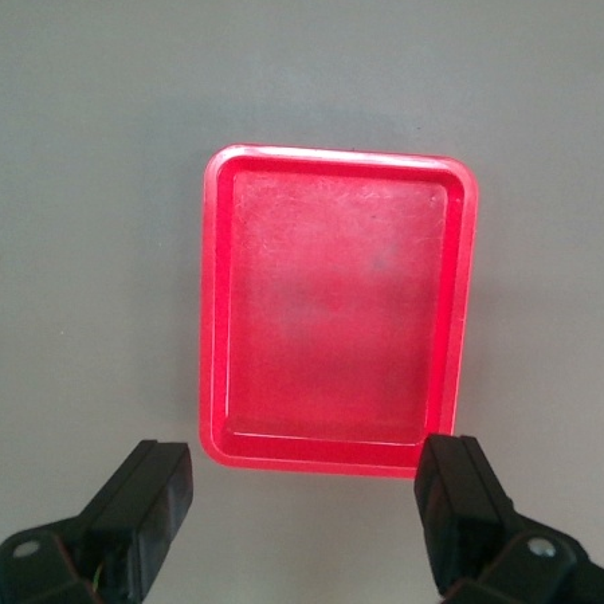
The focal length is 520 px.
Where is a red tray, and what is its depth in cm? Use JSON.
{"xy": [340, 251], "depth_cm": 53.5}
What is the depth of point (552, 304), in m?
0.542
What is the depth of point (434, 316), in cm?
54.3
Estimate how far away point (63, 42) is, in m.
0.507
